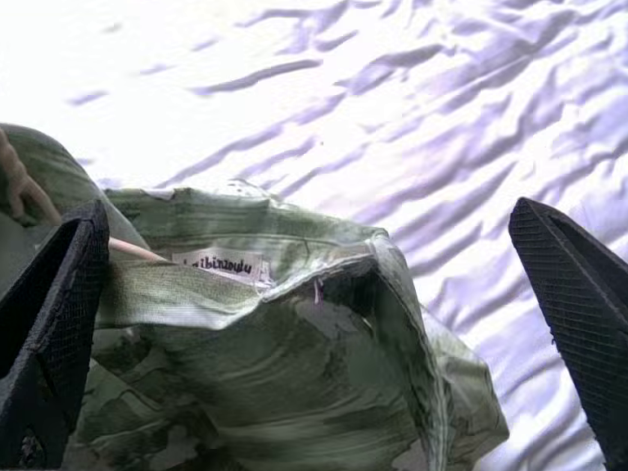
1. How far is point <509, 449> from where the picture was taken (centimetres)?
Somewhere near 46.0 centimetres.
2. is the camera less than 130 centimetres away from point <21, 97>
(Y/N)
Y
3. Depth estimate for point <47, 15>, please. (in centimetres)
Maybe 56.0 centimetres.
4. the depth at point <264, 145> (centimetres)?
That's 53.0 centimetres.
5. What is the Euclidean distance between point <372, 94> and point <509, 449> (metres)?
It's about 0.356 metres.
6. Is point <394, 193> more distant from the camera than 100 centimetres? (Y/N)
N
